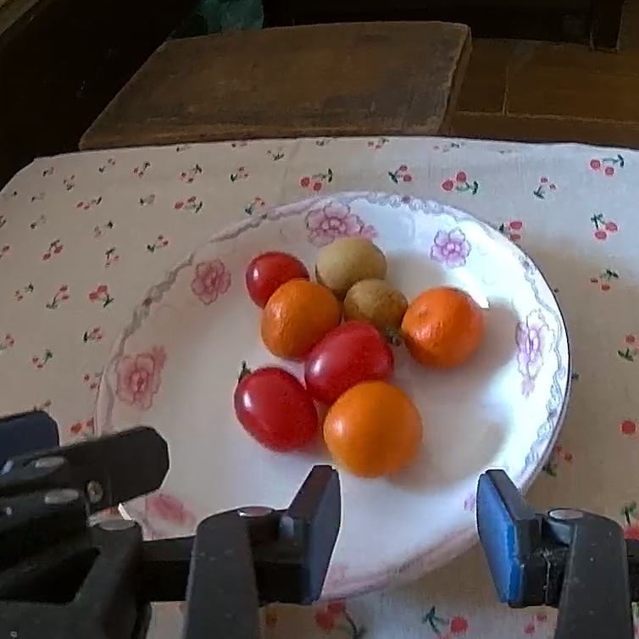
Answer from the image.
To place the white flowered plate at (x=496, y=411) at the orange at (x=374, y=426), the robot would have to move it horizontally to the left in the image.
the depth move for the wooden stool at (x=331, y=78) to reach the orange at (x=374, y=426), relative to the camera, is closer
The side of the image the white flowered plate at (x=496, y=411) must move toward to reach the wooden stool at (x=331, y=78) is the left.
